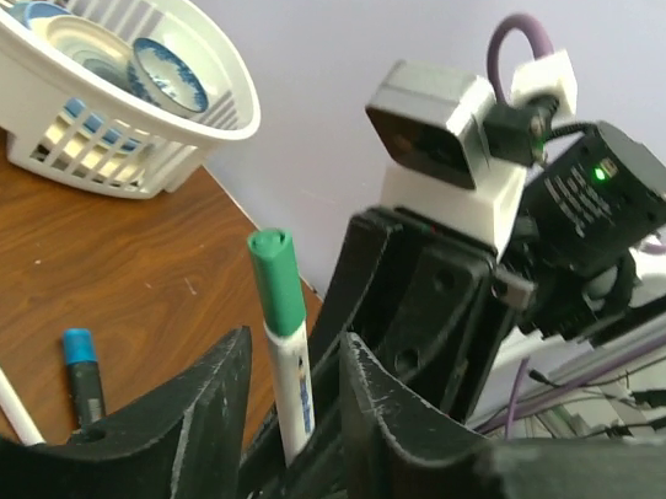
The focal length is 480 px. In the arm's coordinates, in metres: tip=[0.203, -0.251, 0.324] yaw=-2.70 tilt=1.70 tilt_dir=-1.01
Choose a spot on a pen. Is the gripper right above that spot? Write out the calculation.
Pen: pixel (272, 253)
Spot straight below the gripper: (293, 340)
Error right in the image: about -0.029 m
Error up in the image: about -0.007 m, after correcting for the viewing angle (in raw pixels, the point is above the landing spot)
Image right, in the arm's axes = (cos(yaw), sin(yaw)) = (cos(-2.70), sin(-2.70)) = (-0.904, -0.427)
Image up, in the arm's axes = (-sin(yaw), cos(yaw)) = (0.427, -0.904)
Move = error right * image right + error up * image up = -0.029 * (-0.904, -0.427) + (-0.007) * (0.427, -0.904) = (0.023, 0.019) m
Goal = tip + move = (0.203, -0.251) + (0.023, 0.019) = (0.226, -0.232) m
Distance to move = sqrt(0.023^2 + 0.019^2) = 0.030 m
Lined up (within 0.02 m)? 0.030 >= 0.02, so no
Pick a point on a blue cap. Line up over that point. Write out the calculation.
Blue cap: pixel (79, 343)
Spot straight below the gripper: (293, 340)
Error right in the image: about -0.008 m
Error up in the image: about 0.191 m
Image right, in the arm's axes = (cos(yaw), sin(yaw)) = (cos(-2.70), sin(-2.70)) = (-0.904, -0.427)
Image up, in the arm's axes = (-sin(yaw), cos(yaw)) = (0.427, -0.904)
Move = error right * image right + error up * image up = -0.008 * (-0.904, -0.427) + 0.191 * (0.427, -0.904) = (0.089, -0.169) m
Goal = tip + move = (0.203, -0.251) + (0.089, -0.169) = (0.292, -0.420) m
Distance to move = sqrt(0.089^2 + (-0.169)^2) = 0.191 m
Lined up before the move (within 0.02 m)? 0.191 >= 0.02, so no
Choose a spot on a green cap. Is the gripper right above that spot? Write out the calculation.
Green cap: pixel (278, 280)
Spot straight below the gripper: (293, 340)
Error right in the image: about -0.022 m
Error up in the image: about -0.007 m, after correcting for the viewing angle (in raw pixels, the point is above the landing spot)
Image right, in the arm's axes = (cos(yaw), sin(yaw)) = (cos(-2.70), sin(-2.70)) = (-0.904, -0.427)
Image up, in the arm's axes = (-sin(yaw), cos(yaw)) = (0.427, -0.904)
Move = error right * image right + error up * image up = -0.022 * (-0.904, -0.427) + (-0.007) * (0.427, -0.904) = (0.017, 0.016) m
Goal = tip + move = (0.203, -0.251) + (0.017, 0.016) = (0.220, -0.235) m
Distance to move = sqrt(0.017^2 + 0.016^2) = 0.023 m
Lined up (within 0.02 m)? 0.023 >= 0.02, so no
